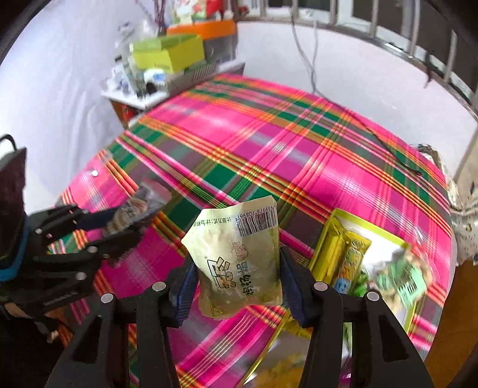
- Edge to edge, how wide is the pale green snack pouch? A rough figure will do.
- Roughly 5 cm.
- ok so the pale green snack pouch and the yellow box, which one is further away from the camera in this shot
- The yellow box sits farther back.
